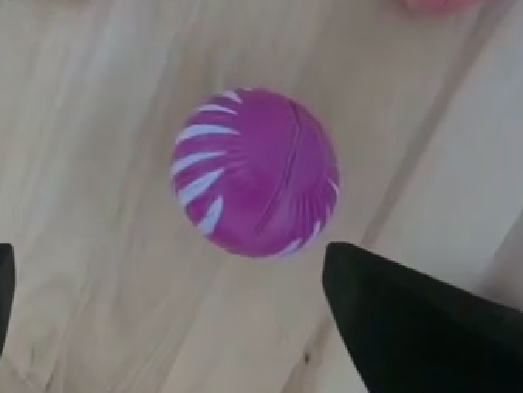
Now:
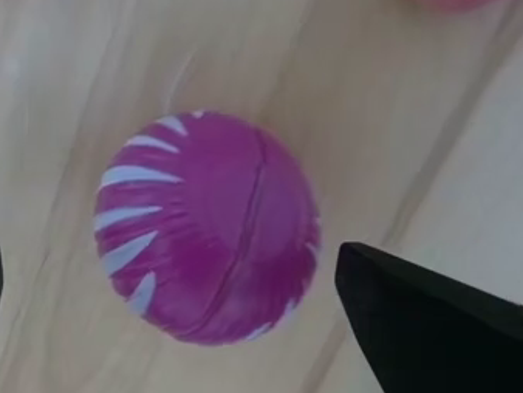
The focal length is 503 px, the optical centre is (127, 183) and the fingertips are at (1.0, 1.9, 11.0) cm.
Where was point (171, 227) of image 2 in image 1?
[232, 167]
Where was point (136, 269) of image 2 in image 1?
[207, 197]
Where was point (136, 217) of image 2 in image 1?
[208, 159]
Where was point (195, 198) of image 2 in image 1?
[249, 147]
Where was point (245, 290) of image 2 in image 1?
[285, 212]
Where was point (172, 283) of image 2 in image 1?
[232, 207]
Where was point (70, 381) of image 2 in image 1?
[137, 308]
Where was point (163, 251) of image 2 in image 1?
[226, 184]
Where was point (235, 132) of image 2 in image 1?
[276, 102]
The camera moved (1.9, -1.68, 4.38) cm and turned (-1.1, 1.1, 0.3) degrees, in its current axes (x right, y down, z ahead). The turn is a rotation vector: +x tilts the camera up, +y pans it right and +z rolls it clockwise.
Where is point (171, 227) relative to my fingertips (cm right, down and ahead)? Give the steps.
Match in image 1: (232, 167)
Lens distortion: small
With the camera's turn undone = (232, 167) rotated by (1.1, -1.1, -0.3) degrees = (222, 157)
Parallax in y = 157 - 227 = -70 px
Pixels from centre = 157 - 183 = -26 px
Depth = (focal length * move down - pixels from centre * move ahead) / parallax = (503 * (-1.68) - (-26) * 4.38) / (-70) = (-845.04 - (-113.88)) / (-70) = -731.16 / (-70) = 10.4 cm
Right of the camera = (x - centre x) * depth / focal length = (171 - 127) * 10.4 / 503 = 0.9 cm
Down from the camera = (y - centre y) * depth / focal length = (227 - 183) * 10.4 / 503 = 0.9 cm
Offset = (right, down, depth) - fingertips = (0.9, 0.9, 10.4) - (1.0, 1.9, 11.0) = (-0.1, -1.0, -0.6) cm
Would the fingertips close on that exact spot? maybe
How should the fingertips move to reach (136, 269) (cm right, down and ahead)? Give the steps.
Match in image 1: (207, 197)
Lens distortion: small
With the camera's turn undone = (207, 197) rotated by (1.1, -1.1, -0.3) degrees = (197, 187)
Parallax in y = 187 - 269 = -82 px
Pixels from centre = 187 - 183 = 4 px
Depth = (focal length * move down - pixels from centre * move ahead) / parallax = (503 * (-1.68) - 4 * 4.38) / (-82) = (-845.04 - 17.52) / (-82) = -862.56 / (-82) = 10.5 cm
Right of the camera = (x - centre x) * depth / focal length = (136 - 127) * 10.5 / 503 = 0.2 cm
Down from the camera = (y - centre y) * depth / focal length = (269 - 183) * 10.5 / 503 = 1.8 cm
Offset = (right, down, depth) - fingertips = (0.2, 1.8, 10.5) - (1.0, 1.9, 11.0) = (-0.8, -0.1, -0.5) cm
Would the fingertips close on that exact spot? yes
